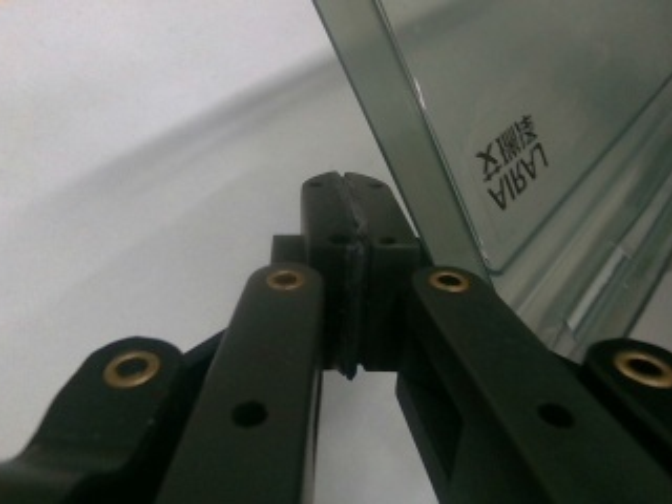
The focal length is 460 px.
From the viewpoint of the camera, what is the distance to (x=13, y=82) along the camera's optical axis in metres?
0.121

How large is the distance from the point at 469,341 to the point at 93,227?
9.3 centimetres

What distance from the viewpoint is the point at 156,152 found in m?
0.126

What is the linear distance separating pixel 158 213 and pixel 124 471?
8.2 centimetres

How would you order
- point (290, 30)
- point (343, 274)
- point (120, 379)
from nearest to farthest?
1. point (120, 379)
2. point (343, 274)
3. point (290, 30)

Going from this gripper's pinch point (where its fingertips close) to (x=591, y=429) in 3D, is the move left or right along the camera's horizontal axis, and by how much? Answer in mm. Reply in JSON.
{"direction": "right", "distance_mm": 30}

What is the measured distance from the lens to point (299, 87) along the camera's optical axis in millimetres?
155

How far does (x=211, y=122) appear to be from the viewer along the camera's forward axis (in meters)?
0.137

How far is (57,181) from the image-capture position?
112 mm

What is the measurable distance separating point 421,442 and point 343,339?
0.024 metres

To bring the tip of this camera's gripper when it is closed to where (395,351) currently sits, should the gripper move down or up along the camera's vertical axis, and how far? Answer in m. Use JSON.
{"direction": "down", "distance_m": 0.025}

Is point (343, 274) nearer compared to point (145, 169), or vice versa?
point (343, 274)

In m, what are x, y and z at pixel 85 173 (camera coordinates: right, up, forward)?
(-0.066, 0.021, 0.116)

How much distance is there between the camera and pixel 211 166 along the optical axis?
129 millimetres

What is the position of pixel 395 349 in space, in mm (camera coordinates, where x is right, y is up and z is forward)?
(12, -20, 92)

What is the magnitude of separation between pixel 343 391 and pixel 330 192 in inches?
1.93

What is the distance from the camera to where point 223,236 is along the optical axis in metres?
0.121

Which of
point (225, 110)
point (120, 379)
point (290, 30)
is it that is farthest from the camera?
point (290, 30)

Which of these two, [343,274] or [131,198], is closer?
[343,274]

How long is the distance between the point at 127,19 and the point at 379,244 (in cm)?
12.1

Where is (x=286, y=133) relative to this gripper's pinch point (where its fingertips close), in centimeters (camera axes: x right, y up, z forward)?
(-1.4, 3.3, 3.6)

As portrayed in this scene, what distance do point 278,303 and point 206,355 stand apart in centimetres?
1.4

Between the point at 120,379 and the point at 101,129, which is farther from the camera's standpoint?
the point at 101,129

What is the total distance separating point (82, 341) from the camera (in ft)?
0.322

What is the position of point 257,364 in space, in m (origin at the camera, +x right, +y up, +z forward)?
(-0.011, -0.015, 0.060)

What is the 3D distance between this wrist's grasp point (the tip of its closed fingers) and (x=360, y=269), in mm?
21

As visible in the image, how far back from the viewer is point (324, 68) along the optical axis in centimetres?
16.4
